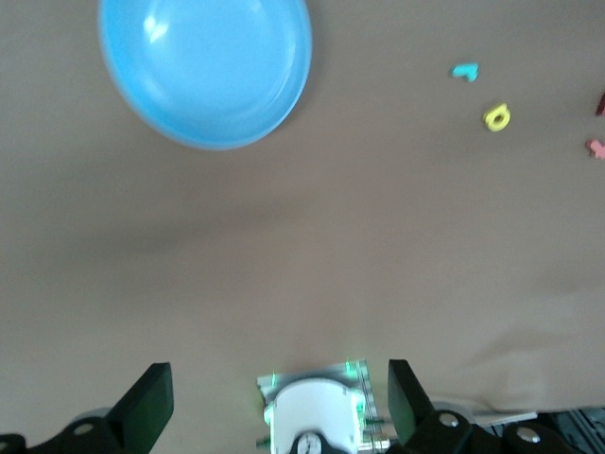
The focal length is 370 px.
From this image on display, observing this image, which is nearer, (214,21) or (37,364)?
(214,21)

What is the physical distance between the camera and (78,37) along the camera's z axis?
0.365 metres

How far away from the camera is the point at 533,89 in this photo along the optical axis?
0.410m

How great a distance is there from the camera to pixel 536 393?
0.693 m

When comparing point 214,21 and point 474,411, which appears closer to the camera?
point 214,21

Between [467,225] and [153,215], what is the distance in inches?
16.36

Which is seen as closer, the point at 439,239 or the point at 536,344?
the point at 439,239

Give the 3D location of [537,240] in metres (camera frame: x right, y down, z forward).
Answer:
(0.328, 0.014, 0.514)

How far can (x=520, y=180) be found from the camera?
1.529 ft

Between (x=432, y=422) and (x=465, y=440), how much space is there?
10 mm

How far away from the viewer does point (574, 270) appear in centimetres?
54.5

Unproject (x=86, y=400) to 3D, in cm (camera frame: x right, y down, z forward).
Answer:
(-39.0, 30.1, 64.6)

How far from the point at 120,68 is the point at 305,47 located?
7.28 inches

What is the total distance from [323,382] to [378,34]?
53.8 cm

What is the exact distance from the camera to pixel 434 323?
58.7cm

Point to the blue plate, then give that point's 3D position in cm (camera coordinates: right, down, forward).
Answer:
(205, 71), at (-10.4, -16.6, 37.9)

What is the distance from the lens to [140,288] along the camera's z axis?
52.6 centimetres

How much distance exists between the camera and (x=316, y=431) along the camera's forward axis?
569 millimetres
